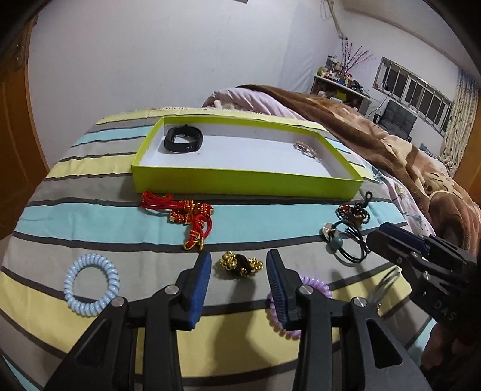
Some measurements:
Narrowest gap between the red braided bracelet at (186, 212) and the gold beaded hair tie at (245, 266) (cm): 2cm
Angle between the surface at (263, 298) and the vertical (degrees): 90 degrees
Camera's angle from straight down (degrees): 48 degrees
